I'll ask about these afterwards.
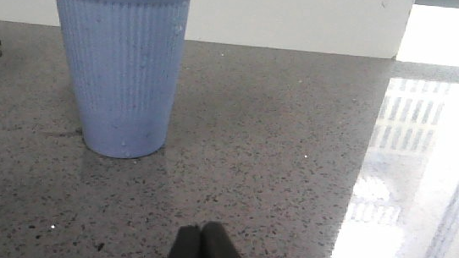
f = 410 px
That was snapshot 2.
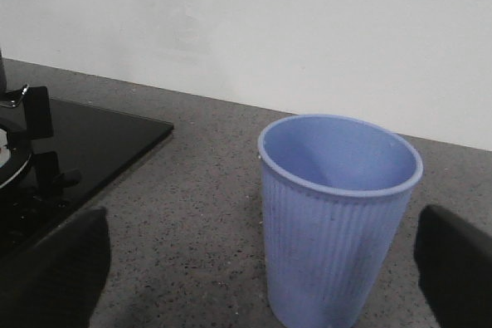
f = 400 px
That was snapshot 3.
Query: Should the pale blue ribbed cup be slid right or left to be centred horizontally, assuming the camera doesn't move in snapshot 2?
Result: right
